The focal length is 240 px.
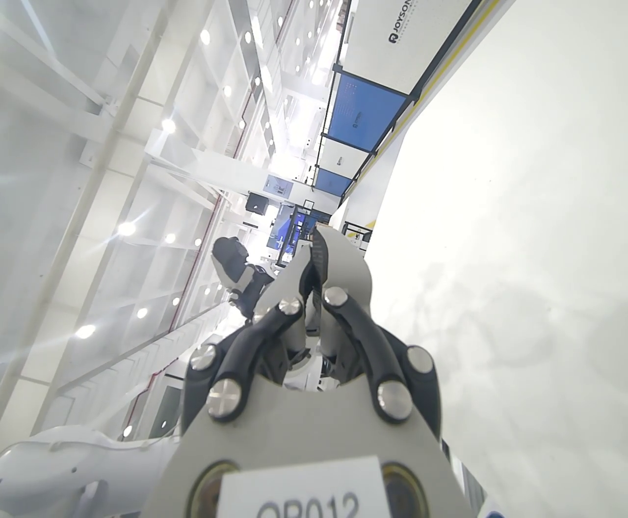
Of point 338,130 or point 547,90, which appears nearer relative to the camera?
point 547,90

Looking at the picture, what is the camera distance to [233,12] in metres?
5.048

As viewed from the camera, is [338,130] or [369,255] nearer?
[369,255]

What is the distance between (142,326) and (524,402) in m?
7.333

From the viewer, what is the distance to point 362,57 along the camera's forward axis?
2423mm

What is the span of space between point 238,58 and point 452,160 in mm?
7592

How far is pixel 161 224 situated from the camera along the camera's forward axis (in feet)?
17.668

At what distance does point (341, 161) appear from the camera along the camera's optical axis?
14.537 feet

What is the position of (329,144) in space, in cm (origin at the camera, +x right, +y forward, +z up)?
(22.6, 401.3, 186.4)

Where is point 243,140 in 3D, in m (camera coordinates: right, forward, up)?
(-2.184, 6.478, 3.173)

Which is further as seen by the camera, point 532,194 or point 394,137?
point 394,137

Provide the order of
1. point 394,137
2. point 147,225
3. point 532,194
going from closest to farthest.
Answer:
point 532,194 → point 394,137 → point 147,225

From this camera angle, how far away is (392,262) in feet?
1.474

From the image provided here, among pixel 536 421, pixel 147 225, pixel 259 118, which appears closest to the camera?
pixel 536 421

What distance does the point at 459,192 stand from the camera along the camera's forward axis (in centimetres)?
30.9

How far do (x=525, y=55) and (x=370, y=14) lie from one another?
2.614 metres

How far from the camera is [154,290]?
5.522 meters

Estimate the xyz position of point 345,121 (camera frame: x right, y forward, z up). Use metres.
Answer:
(0.425, 3.416, 1.951)

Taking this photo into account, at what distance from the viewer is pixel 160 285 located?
559.7cm

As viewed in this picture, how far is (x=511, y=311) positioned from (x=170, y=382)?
7.455 m

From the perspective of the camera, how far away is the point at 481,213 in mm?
257

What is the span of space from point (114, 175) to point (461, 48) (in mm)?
5685

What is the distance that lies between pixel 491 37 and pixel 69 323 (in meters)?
6.279
